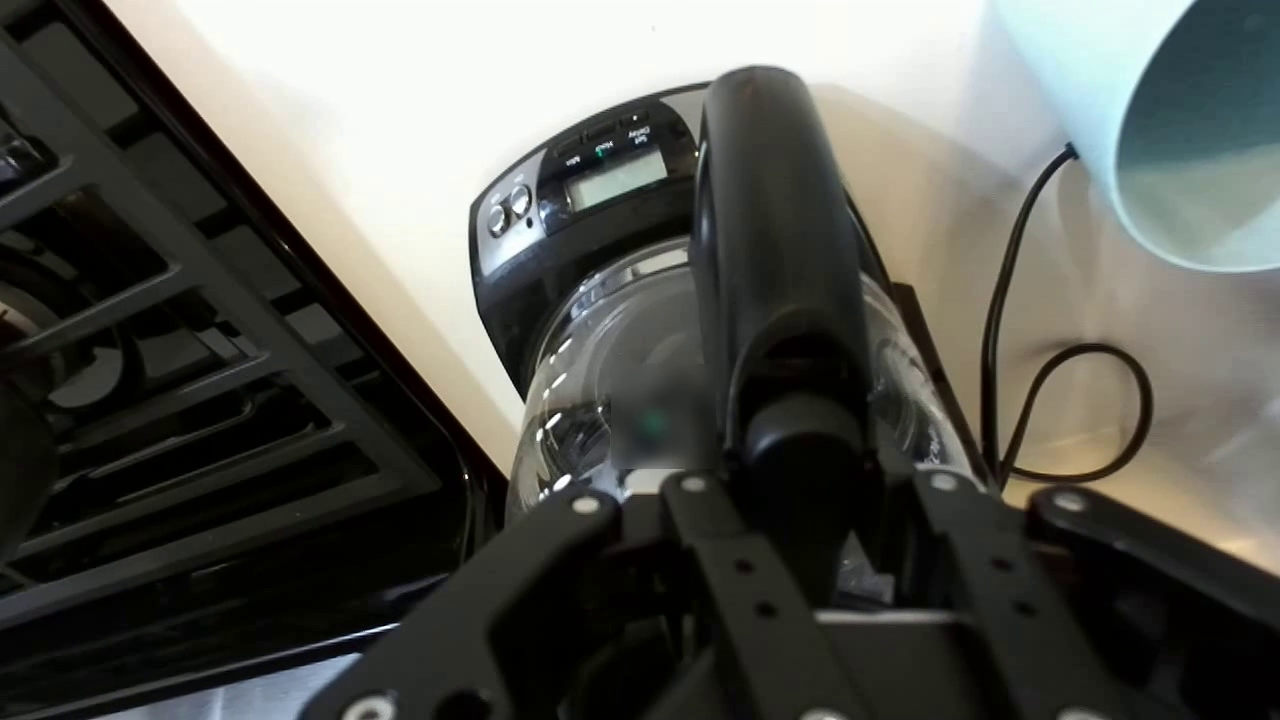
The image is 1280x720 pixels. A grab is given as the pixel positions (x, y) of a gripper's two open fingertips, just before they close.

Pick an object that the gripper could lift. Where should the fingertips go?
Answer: [[1073, 419], [1155, 429]]

